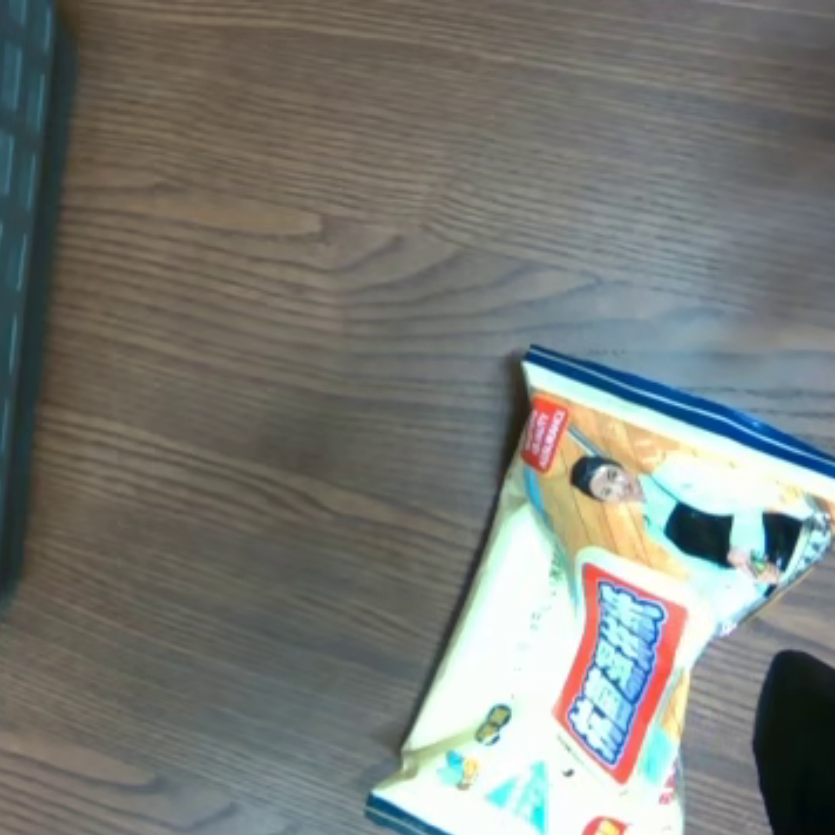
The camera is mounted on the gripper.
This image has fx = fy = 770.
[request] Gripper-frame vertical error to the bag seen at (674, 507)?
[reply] 0.085 m down.
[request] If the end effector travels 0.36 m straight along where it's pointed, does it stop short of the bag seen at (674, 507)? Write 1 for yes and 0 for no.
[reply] 0
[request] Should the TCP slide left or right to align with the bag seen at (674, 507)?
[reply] Right.
